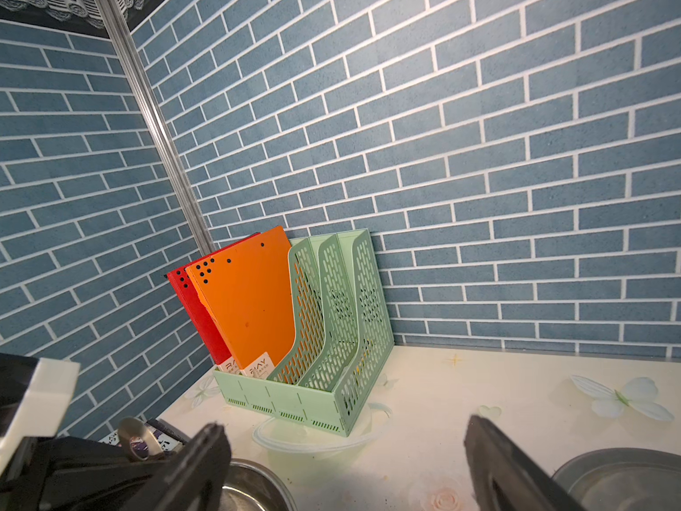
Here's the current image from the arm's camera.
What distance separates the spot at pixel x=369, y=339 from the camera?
629 mm
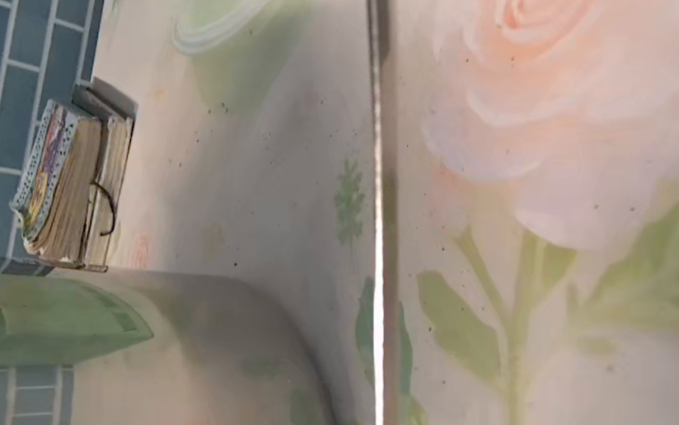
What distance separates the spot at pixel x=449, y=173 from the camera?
199 mm
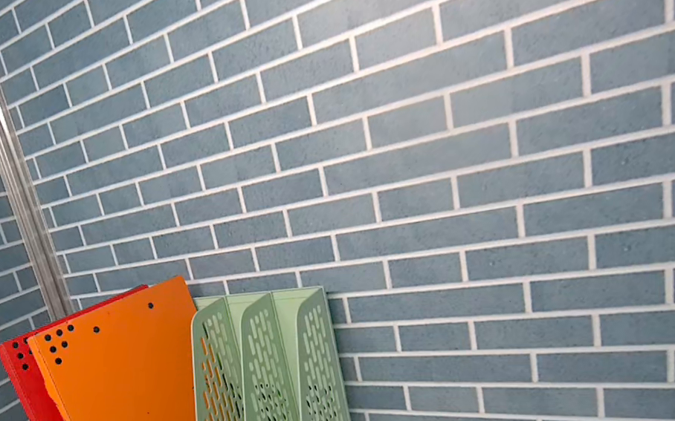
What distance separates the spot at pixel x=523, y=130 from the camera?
566 mm
